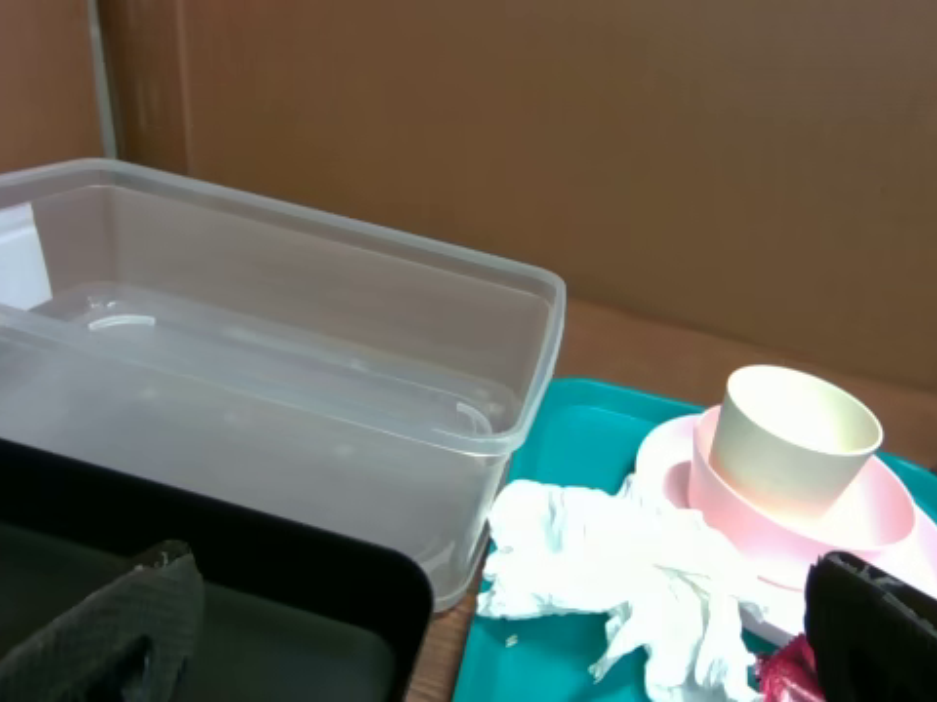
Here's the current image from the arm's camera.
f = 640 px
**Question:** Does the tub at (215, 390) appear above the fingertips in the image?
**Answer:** Yes.

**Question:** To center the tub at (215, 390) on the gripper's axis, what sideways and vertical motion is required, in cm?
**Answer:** Go 12.1 cm to the left and 5.7 cm down.

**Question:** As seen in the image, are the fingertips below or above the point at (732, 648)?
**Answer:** In the image, the fingertips are above the point at (732, 648).

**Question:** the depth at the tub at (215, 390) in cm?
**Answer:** About 26.2 cm.

